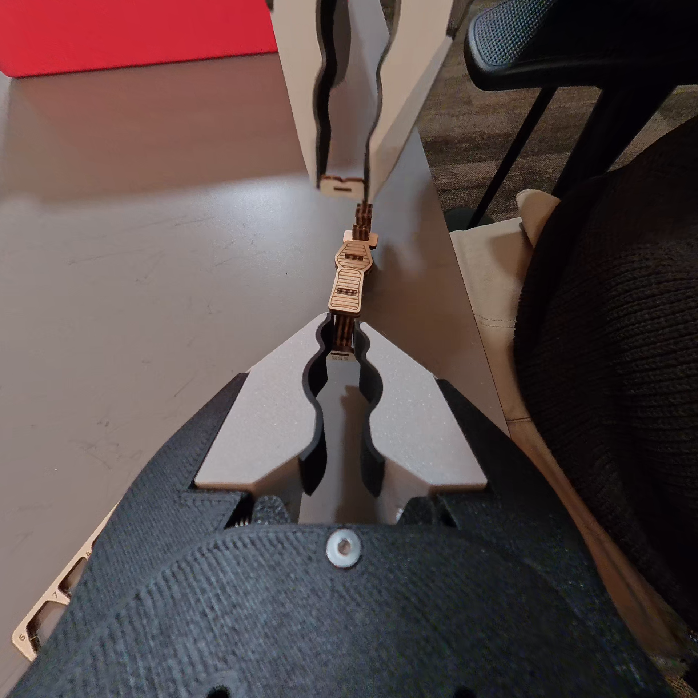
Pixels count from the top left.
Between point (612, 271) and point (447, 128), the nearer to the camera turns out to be point (612, 271).
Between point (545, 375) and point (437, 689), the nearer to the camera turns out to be point (437, 689).
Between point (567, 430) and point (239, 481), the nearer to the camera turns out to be point (239, 481).
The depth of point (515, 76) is 216 mm.
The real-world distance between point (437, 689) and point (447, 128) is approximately 1565 mm.
